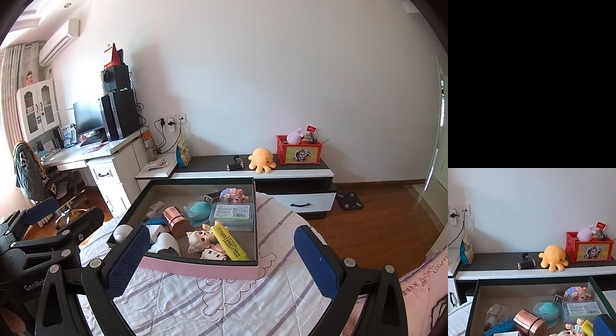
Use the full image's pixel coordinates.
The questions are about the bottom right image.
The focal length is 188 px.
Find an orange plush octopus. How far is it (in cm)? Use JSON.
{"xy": [553, 257], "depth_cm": 120.4}
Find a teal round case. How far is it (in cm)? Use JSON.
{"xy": [547, 309], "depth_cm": 37.4}
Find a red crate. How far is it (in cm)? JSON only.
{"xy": [589, 247], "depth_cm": 127.2}
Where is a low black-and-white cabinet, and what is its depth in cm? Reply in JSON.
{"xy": [543, 271], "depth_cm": 119.6}
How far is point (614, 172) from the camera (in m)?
1.239
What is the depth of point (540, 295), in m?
0.459
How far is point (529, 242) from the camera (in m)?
1.467
